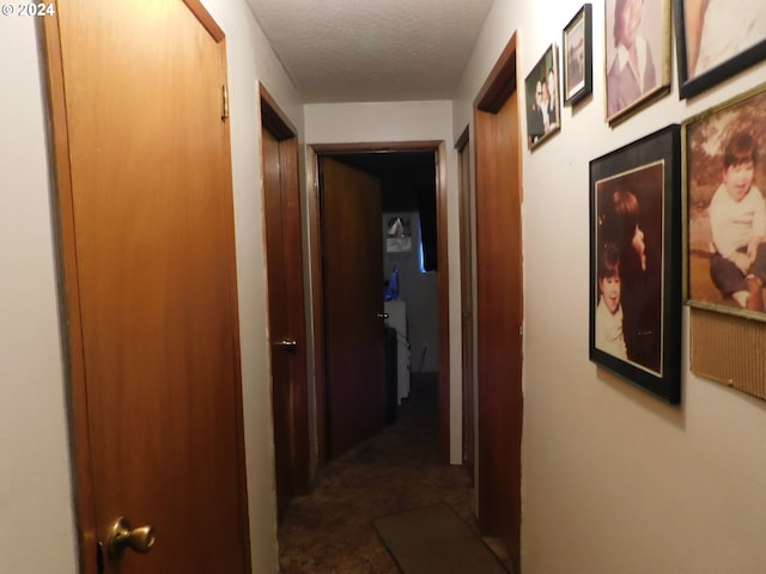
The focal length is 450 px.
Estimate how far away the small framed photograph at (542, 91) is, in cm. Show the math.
Edges: (556, 43), (531, 151)
Physical span: about 30.8 cm
Span in the image = sqrt((556 - 531)^2 + (151 - 43)^2) = 111 px
Depth = focal length * physical span / span in the image = 450 * 30.8 / 111 = 124.9 cm
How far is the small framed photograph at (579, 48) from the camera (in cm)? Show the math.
Edges: (578, 9), (580, 102)
Physical span: about 21.1 cm
Span in the image = sqrt((580 - 578)^2 + (102 - 9)^2) = 93 px
Depth = focal length * physical span / span in the image = 450 * 21.1 / 93 = 102.1 cm
